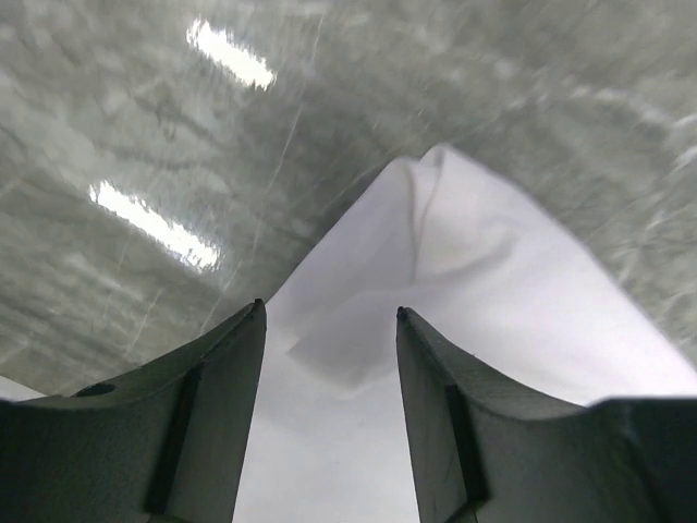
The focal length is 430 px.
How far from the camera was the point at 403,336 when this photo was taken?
0.134 meters

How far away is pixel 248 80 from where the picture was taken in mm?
156

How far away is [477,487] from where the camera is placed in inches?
2.45

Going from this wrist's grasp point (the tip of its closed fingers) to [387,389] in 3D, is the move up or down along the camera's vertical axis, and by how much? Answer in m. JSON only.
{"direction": "down", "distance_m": 0.044}

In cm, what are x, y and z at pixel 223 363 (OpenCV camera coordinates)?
(-2.9, 2.4, 10.2)

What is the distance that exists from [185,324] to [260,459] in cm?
8.2

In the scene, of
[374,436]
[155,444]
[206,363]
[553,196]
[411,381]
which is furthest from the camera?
[374,436]

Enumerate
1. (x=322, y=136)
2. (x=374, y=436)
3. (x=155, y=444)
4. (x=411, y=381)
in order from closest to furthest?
(x=155, y=444), (x=411, y=381), (x=322, y=136), (x=374, y=436)

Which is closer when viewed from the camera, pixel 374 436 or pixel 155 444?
pixel 155 444

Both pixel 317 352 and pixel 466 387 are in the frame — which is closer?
pixel 466 387

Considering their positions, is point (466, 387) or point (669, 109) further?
point (669, 109)

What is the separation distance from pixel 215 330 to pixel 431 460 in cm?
6.5

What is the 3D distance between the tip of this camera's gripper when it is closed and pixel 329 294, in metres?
0.039

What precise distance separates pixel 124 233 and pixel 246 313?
72mm

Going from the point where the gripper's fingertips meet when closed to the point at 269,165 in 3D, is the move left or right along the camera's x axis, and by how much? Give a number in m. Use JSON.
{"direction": "left", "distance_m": 0.024}

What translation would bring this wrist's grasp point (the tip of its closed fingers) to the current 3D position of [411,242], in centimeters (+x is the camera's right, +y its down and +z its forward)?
(3.4, -2.7, 3.6)

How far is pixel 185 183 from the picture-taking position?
0.165 metres

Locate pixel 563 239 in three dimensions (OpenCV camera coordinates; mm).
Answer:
(99, -12, 195)

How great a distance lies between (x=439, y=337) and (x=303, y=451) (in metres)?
0.136

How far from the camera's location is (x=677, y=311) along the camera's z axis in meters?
0.218

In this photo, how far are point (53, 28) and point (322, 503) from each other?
0.242 meters

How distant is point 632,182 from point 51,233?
24.7 cm

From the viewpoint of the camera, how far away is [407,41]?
0.159 m

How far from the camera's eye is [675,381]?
0.762 feet

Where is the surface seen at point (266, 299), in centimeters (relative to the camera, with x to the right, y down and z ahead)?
(-3.5, 1.5, 18.6)

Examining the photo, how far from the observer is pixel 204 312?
0.184 m

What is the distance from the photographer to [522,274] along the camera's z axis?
197 mm
